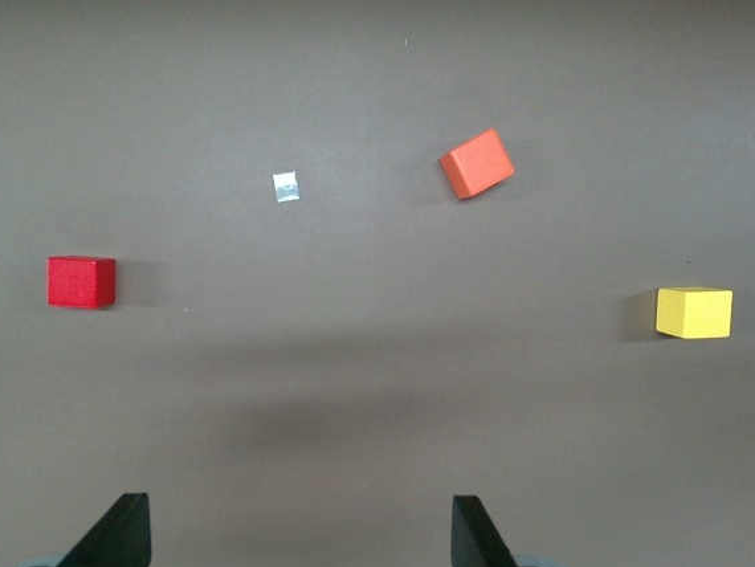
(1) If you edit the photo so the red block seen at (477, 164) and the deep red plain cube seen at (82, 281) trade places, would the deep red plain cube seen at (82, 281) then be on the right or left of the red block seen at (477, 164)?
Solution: Right
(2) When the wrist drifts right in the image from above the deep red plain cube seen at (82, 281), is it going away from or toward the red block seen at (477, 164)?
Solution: Toward
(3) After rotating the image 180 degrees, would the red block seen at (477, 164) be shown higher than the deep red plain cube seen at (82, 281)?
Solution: No
